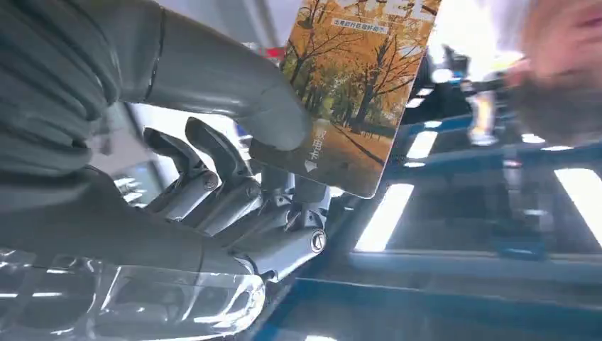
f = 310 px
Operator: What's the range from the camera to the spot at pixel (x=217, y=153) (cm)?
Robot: 15.2cm.
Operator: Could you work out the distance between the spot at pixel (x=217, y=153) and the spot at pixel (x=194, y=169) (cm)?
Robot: 1.5cm.
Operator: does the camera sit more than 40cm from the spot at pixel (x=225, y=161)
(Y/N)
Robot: N.
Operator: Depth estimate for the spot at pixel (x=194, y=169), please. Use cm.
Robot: 15.5cm.
